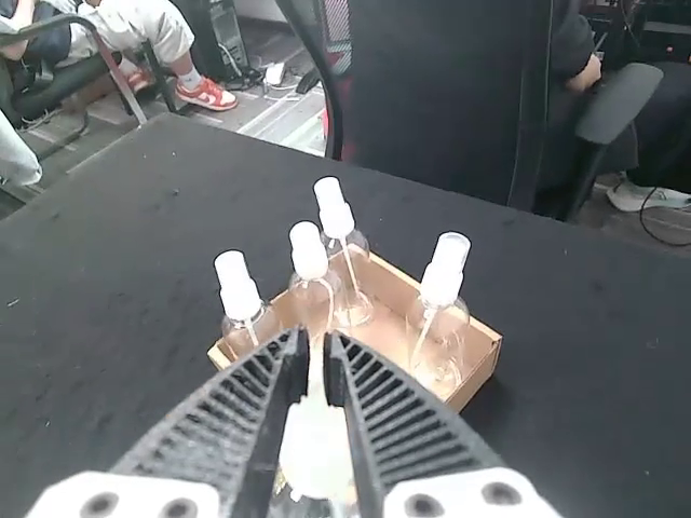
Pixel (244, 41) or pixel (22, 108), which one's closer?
pixel (22, 108)
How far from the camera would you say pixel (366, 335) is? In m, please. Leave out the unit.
0.40
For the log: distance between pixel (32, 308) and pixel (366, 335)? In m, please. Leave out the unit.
0.32
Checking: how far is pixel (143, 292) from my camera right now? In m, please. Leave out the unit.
0.46
